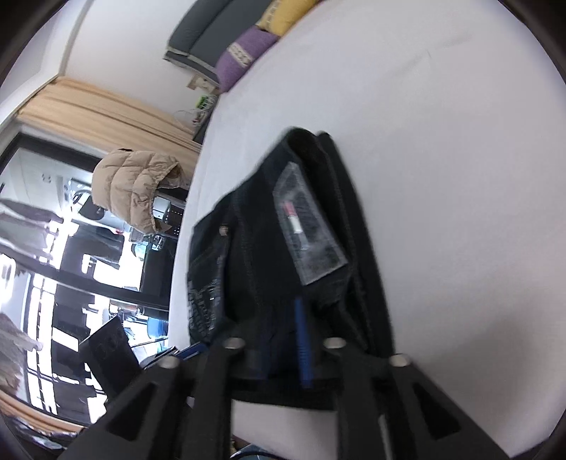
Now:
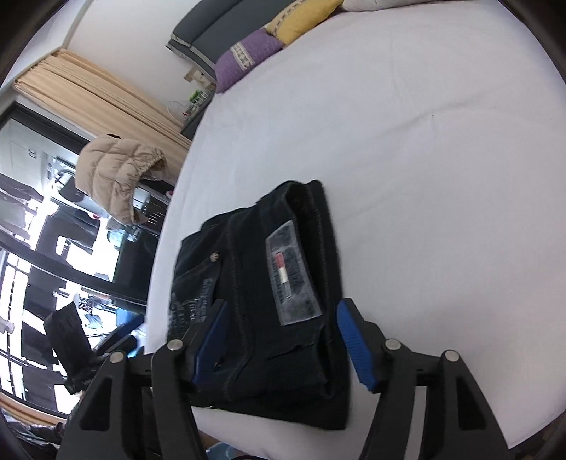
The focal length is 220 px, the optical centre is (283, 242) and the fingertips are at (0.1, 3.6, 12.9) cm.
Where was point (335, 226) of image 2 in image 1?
[349, 170]
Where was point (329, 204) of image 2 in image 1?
[340, 152]
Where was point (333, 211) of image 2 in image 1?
[345, 156]
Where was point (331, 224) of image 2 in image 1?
[345, 169]
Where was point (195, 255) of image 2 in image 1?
[207, 236]
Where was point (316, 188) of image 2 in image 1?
[324, 139]
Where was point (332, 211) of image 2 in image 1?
[344, 157]
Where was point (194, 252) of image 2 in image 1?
[205, 233]
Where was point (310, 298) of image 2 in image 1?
[330, 243]
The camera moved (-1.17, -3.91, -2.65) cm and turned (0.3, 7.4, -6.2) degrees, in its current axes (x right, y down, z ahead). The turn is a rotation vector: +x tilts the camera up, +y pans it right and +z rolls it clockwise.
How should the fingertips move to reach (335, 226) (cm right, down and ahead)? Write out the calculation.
Match in image 1: (349, 170)
Lens distortion: too large to triangulate
Depth by eye ≈ 20.9 cm
Right of the camera = (x - centre x) · depth / focal length = (335 - 283) · 20.9 / 220 = 4.9 cm
Down from the camera = (y - centre y) · depth / focal length = (226 - 242) · 20.9 / 220 = -1.5 cm
Offset = (right, down, depth) - fingertips = (4.9, -1.5, 20.9) - (0.1, 3.6, 12.9) = (4.8, -5.1, 8.0) cm
Would closing now pinch that exact spot? no
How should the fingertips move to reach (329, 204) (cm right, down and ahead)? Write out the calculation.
Match in image 1: (340, 152)
Lens distortion: too large to triangulate
Depth by eye ≈ 22.5 cm
Right of the camera ≈ 4.9 cm
Down from the camera ≈ -4.0 cm
Offset = (right, down, depth) - fingertips = (4.9, -4.0, 22.5) - (0.1, 3.6, 12.9) = (4.8, -7.6, 9.6) cm
Would closing now pinch that exact spot? no
